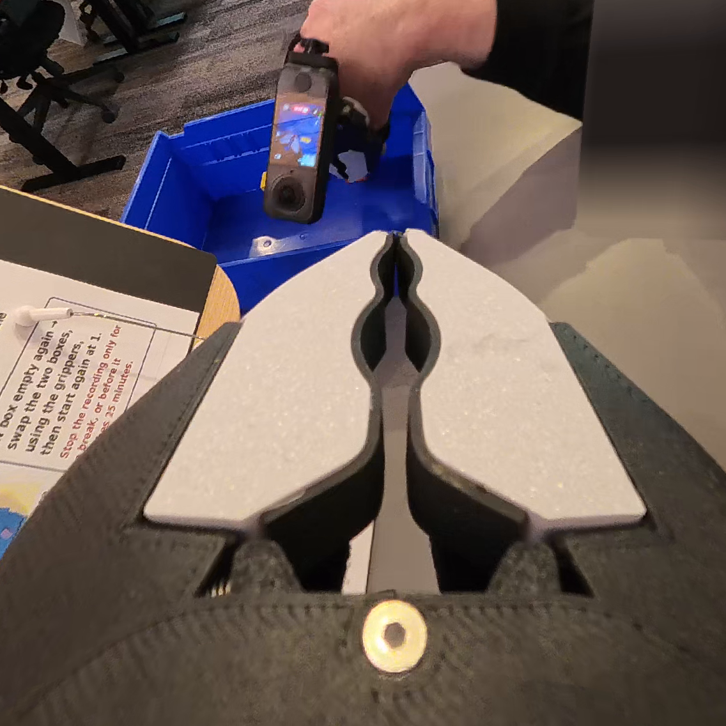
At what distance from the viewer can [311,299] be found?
10.0cm

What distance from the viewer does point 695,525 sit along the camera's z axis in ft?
0.21

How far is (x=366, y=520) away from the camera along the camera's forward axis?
80 millimetres

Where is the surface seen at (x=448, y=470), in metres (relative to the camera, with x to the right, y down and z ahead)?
(0.012, 0.014, 0.071)

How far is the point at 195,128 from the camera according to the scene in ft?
1.76

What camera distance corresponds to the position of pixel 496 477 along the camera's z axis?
70 mm

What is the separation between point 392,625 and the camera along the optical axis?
0.06 m

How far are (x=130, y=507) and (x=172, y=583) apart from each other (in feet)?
0.04

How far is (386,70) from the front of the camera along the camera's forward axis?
0.37 metres

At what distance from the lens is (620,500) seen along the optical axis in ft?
0.22

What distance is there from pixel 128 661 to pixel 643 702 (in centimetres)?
4.6

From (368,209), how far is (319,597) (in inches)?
20.03

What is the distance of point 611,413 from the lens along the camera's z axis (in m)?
0.08

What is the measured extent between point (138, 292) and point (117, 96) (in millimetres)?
2941

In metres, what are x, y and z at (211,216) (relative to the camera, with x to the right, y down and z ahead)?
(-0.180, -0.181, 0.613)

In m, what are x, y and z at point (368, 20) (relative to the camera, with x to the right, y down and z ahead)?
(0.004, -0.255, 0.345)
